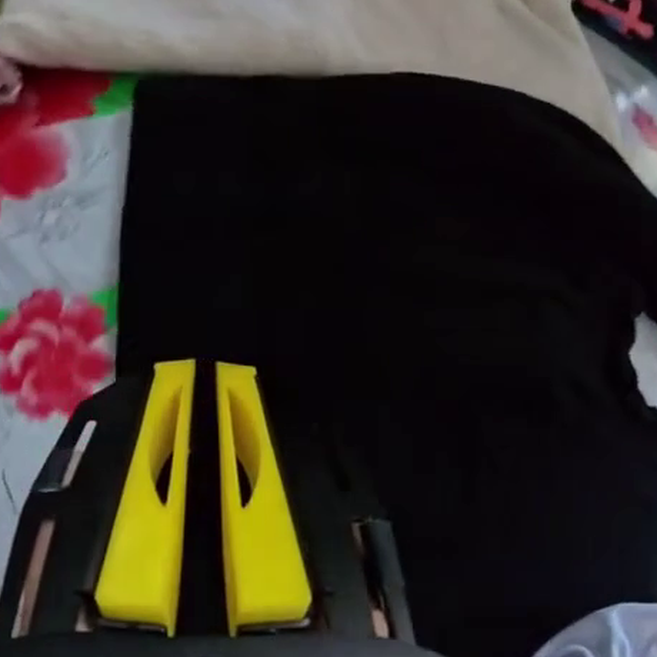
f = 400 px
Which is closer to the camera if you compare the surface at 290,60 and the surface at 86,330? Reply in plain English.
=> I'd say the surface at 86,330.
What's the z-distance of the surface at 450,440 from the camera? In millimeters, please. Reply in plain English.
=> It's 209 millimeters away.
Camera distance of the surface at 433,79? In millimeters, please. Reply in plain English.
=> About 233 millimeters.
